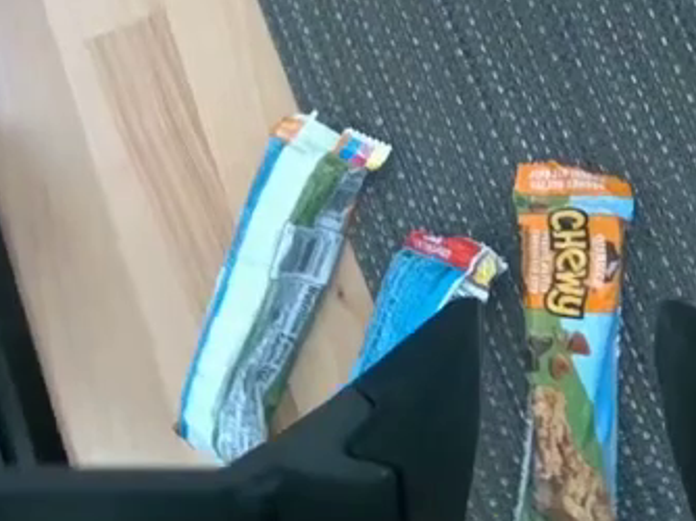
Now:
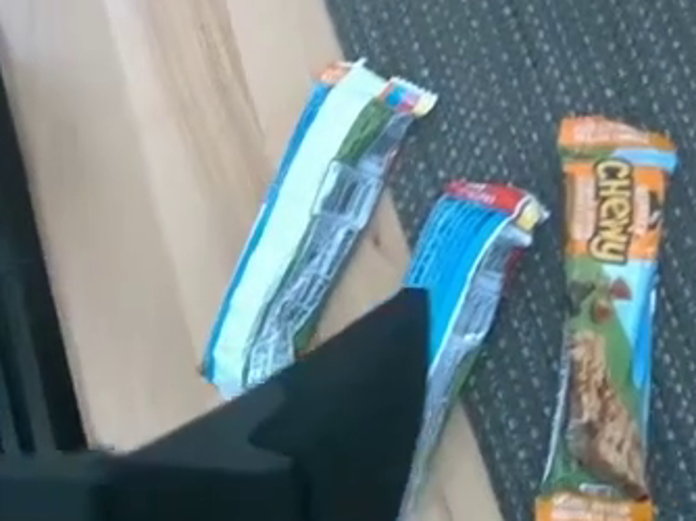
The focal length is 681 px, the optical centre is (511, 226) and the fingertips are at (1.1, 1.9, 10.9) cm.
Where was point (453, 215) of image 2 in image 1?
[410, 270]
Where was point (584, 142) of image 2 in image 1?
[539, 190]
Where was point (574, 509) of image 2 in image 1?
out of view
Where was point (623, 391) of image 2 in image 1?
[584, 448]
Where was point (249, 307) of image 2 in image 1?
[215, 370]
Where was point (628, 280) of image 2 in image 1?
[586, 334]
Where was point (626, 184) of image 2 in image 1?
[581, 235]
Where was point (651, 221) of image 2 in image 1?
[607, 273]
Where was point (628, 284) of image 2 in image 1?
[586, 338]
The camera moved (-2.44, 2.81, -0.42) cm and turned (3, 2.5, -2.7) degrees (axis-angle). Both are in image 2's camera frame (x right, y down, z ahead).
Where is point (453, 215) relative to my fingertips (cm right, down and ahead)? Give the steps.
In image 1: (410, 270)
Lens distortion: small
With the camera's turn undone = (410, 270) rotated by (-3, -2.5, 2.7) degrees = (376, 301)
Shift in y = 301 - 215 = 86 px
Pixels from centre = 301 - 226 = 75 px
Depth = (focal length * move down - pixels from centre * move ahead) / shift = (681 * 2.81 - 75 * (-0.42)) / 86 = (1913.61 - (-31.5)) / 86 = 1945.11 / 86 = 22.6 cm
Right of the camera = (x - centre x) * depth / focal length = (453 - 511) * 22.6 / 681 = -1.9 cm
Down from the camera = (y - centre y) * depth / focal length = (215 - 226) * 22.6 / 681 = -0.4 cm
Offset = (right, down, depth) - fingertips = (-1.9, -0.4, 22.6) - (1.1, 1.9, 10.9) = (-3.0, -2.3, 11.7) cm
Is that point where the fingertips would close? no
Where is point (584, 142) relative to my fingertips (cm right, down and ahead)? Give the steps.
In image 1: (539, 190)
Lens distortion: small
With the camera's turn undone = (539, 190) rotated by (-3, -2.5, 2.7) degrees = (510, 226)
Shift in y = 226 - 142 = 84 px
Pixels from centre = 226 - 226 = 0 px
Depth = (focal length * move down - pixels from centre * move ahead) / shift = (681 * 2.81 - 0 * (-0.42)) / 84 = (1913.61 - 0) / 84 = 1913.61 / 84 = 22.8 cm
Right of the camera = (x - centre x) * depth / focal length = (584 - 511) * 22.8 / 681 = 2.4 cm
Down from the camera = (y - centre y) * depth / focal length = (142 - 226) * 22.8 / 681 = -2.8 cm
Offset = (right, down, depth) - fingertips = (2.4, -2.8, 22.8) - (1.1, 1.9, 10.9) = (1.3, -4.7, 11.9) cm
Is that point where the fingertips would close? no
